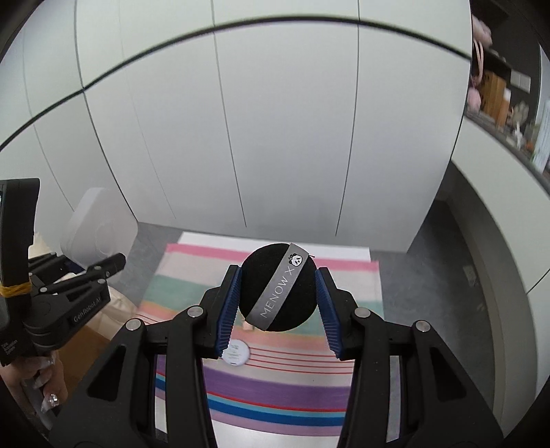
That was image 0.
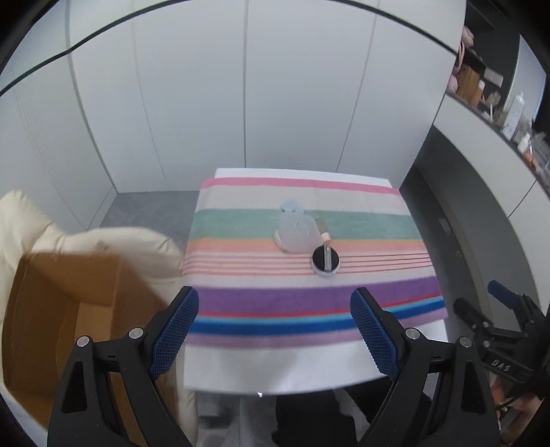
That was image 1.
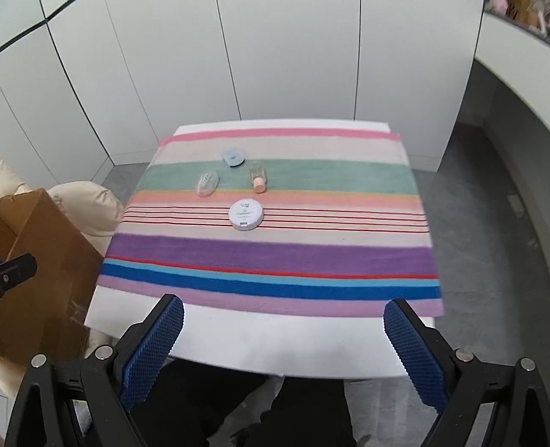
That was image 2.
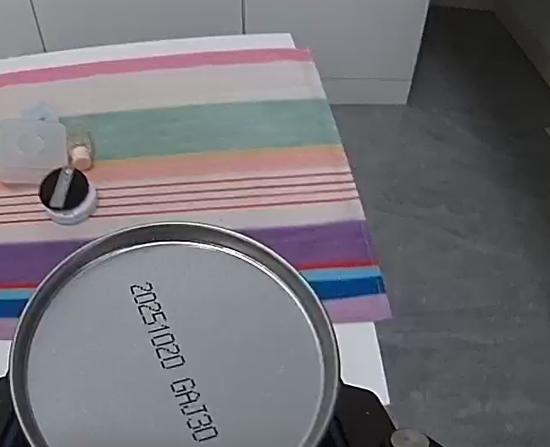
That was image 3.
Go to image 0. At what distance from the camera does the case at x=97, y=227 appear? 14.2 cm.
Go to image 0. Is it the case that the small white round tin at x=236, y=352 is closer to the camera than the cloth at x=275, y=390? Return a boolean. False
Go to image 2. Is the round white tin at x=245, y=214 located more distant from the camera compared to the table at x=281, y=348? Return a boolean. True
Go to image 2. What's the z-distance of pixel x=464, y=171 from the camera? 103.2 cm.
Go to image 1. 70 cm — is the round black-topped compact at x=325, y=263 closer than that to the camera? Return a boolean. True
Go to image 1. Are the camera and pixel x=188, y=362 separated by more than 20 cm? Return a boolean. True
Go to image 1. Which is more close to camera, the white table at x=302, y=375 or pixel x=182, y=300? Pixel x=182, y=300.
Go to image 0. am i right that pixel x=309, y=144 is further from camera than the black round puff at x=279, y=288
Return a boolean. True
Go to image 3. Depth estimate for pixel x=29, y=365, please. 7.7 cm.
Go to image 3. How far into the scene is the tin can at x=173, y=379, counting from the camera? 8.0 cm.
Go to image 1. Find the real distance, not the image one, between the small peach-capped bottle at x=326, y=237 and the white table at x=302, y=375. 26.9 cm.
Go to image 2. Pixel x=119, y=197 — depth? 118.0 cm.
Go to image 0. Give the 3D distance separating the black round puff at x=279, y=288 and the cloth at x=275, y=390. 33.1 cm.
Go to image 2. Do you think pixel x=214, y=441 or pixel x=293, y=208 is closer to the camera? Pixel x=293, y=208.
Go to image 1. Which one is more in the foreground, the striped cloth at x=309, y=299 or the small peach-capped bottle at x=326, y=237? The striped cloth.
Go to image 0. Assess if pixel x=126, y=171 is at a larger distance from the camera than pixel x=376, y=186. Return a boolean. True
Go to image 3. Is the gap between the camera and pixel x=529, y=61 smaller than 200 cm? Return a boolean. True
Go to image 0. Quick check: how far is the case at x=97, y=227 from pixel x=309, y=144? 70.9 cm.
